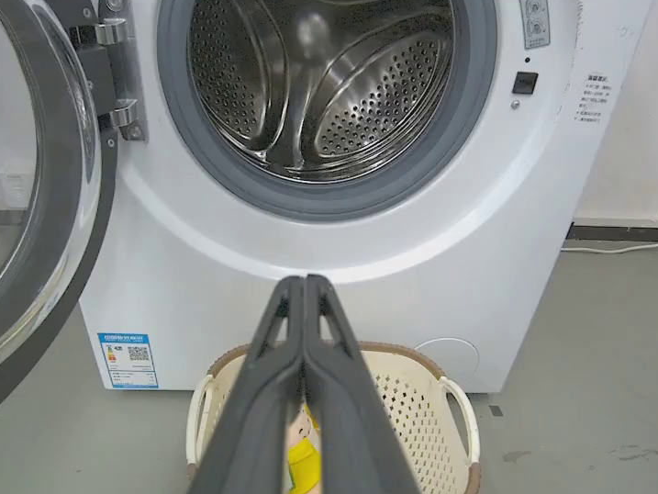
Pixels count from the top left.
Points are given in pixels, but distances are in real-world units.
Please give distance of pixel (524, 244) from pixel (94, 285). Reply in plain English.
Around 53.3cm.
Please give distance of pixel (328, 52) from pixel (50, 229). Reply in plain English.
Around 59.4cm.
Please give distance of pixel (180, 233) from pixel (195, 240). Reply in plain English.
Around 2.0cm.
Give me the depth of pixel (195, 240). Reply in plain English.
That's 53.3cm.
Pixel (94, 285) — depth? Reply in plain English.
54.7cm from the camera.
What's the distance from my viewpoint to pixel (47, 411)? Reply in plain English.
I'd estimate 64.8cm.
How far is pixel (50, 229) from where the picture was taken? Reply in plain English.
Roughly 33.8cm.
